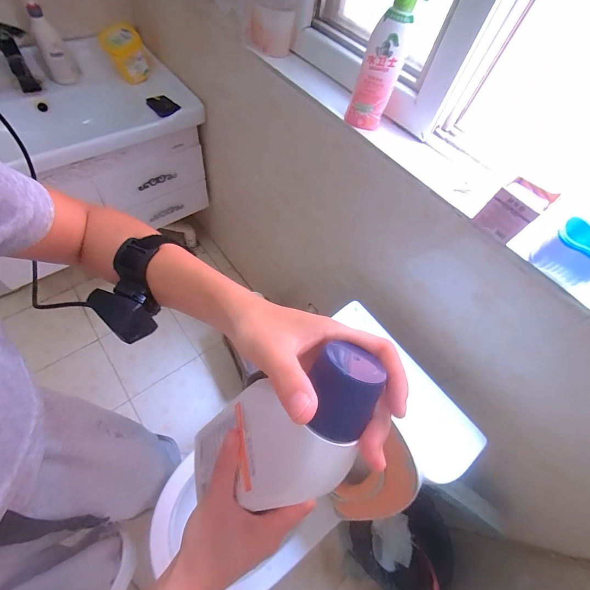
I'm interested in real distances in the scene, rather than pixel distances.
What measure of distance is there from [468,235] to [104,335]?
1.328m

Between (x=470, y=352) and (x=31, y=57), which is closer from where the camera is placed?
(x=470, y=352)

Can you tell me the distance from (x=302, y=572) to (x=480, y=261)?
3.688 ft

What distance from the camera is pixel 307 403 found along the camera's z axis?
0.480 ft

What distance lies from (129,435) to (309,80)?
89.6cm

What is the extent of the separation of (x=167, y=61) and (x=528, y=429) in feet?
4.657

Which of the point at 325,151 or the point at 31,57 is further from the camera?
the point at 31,57

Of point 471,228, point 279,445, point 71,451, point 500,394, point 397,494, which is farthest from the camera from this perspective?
point 500,394

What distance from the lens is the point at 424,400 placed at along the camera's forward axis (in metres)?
0.605

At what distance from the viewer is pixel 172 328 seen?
4.358 feet

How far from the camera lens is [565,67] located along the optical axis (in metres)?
0.588

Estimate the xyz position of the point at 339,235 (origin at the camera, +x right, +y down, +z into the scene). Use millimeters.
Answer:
(107, -150, 752)

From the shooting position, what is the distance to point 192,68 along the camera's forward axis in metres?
0.909

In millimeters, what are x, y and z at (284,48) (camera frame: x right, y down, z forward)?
(-24, -565, 671)

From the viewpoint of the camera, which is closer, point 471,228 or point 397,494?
point 471,228

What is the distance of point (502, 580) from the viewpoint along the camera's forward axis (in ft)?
2.585

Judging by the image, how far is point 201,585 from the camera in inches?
8.97

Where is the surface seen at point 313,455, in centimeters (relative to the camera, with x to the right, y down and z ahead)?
(1.0, 9.0, 17.7)

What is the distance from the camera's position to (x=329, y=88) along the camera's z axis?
0.646 m

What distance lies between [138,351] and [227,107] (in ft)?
3.286

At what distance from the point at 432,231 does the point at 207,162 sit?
2.981ft

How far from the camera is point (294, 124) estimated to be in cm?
71.1

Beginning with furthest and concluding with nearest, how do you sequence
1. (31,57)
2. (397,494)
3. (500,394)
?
1. (31,57)
2. (500,394)
3. (397,494)
